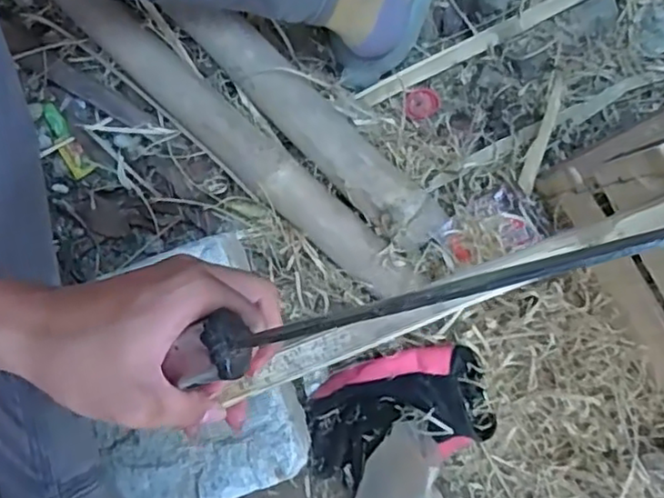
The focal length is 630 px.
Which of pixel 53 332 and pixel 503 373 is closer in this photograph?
pixel 53 332

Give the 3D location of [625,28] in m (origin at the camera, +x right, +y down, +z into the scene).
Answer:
(0.294, -0.226, 0.653)

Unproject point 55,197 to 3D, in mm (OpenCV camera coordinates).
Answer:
(-272, -51, 595)

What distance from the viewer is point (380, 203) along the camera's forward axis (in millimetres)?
573

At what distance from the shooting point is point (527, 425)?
0.593 m

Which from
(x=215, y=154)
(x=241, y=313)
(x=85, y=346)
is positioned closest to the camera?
(x=85, y=346)

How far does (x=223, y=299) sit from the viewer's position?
320 mm

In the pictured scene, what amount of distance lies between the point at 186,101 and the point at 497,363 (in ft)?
1.194

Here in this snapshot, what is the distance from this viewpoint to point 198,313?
12.23 inches

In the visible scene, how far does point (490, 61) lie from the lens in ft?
2.109

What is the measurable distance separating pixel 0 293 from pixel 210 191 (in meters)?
0.319

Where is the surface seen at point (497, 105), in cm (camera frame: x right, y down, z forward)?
(16.4, -14.7, 64.6)

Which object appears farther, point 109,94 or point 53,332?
point 109,94

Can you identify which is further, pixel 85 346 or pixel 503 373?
pixel 503 373

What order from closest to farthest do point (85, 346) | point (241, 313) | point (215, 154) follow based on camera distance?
point (85, 346)
point (241, 313)
point (215, 154)

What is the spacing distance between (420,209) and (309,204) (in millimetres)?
100

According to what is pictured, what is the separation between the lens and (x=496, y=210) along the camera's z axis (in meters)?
0.599

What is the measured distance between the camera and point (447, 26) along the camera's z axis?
65.2 cm

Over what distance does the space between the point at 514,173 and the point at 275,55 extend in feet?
0.827

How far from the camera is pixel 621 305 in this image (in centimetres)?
59.3

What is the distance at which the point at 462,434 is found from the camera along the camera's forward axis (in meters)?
0.581

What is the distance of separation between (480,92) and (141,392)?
47.9 cm

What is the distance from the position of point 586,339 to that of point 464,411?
12.6 centimetres
